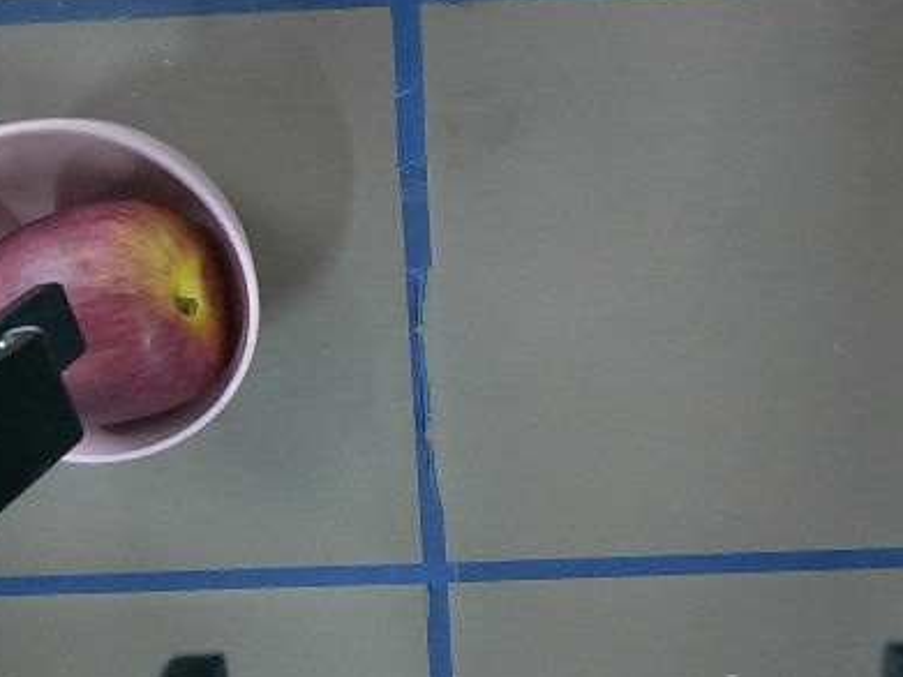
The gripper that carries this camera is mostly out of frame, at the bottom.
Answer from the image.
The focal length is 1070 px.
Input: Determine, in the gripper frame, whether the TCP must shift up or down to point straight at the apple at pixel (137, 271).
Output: up
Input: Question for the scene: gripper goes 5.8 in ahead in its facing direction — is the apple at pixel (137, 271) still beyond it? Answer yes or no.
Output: yes
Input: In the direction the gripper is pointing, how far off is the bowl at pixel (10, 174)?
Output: 21.3 cm
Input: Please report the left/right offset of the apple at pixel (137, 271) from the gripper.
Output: left 12.0 cm
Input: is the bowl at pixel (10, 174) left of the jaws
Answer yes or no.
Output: yes
